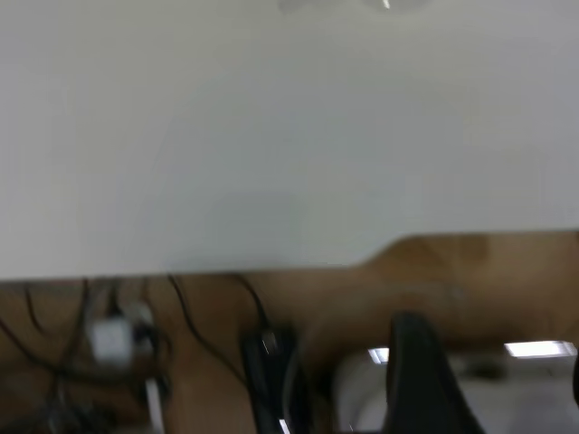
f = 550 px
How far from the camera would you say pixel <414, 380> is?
About 3.7 inches.
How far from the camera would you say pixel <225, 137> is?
About 18.5 inches.
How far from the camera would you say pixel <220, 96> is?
About 18.5 inches.
